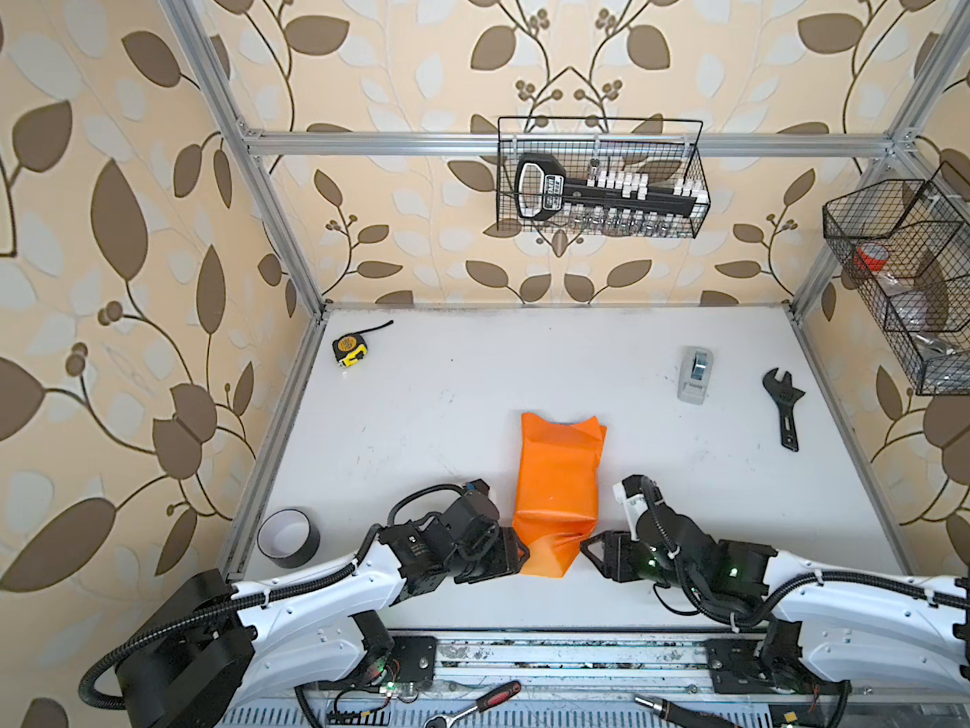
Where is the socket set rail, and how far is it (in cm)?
(543, 192), 86.1 cm
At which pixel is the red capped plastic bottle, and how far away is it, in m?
(873, 256), 0.890 m
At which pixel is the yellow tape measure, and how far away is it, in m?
(348, 349), 1.103 m
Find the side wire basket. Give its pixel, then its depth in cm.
(933, 265), 81.6 cm
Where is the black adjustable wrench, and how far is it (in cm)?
(783, 390), 105.8 cm
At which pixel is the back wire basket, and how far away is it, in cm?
(556, 176), 83.2 cm
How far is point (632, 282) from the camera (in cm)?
121.3
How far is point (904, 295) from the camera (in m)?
0.71
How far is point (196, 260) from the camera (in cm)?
84.3
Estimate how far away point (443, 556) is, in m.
0.65
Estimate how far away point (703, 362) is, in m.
1.05
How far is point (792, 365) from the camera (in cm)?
112.2
